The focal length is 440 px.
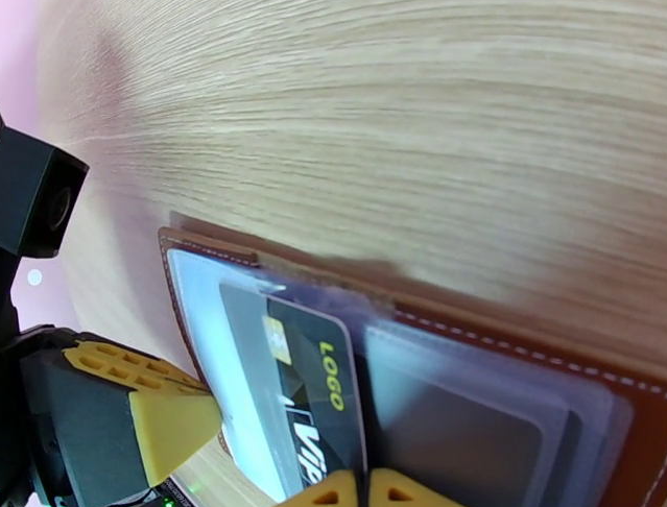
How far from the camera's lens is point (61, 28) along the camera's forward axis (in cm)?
23.9

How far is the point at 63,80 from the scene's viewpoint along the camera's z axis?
0.824 ft

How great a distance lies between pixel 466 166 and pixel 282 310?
5.3cm

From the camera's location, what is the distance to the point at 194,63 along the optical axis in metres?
0.11

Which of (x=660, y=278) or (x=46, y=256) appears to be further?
(x=46, y=256)

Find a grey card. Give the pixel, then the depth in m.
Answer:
(460, 434), 0.074 m

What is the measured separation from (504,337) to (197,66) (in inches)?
4.07

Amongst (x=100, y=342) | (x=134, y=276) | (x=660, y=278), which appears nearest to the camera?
(x=660, y=278)

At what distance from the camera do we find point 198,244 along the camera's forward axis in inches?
5.19

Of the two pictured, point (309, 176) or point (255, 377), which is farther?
point (255, 377)

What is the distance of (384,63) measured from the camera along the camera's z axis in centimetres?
6.9

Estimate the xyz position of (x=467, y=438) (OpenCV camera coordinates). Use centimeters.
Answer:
(2.4, 3.4, 7.3)

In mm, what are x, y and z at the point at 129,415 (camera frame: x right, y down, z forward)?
(-68, 52, 125)

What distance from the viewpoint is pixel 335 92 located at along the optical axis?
79 millimetres

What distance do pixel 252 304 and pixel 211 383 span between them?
0.199 ft

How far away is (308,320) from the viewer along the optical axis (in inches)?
3.57

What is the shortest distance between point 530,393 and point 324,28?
74 millimetres

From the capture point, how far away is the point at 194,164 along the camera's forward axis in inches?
4.94
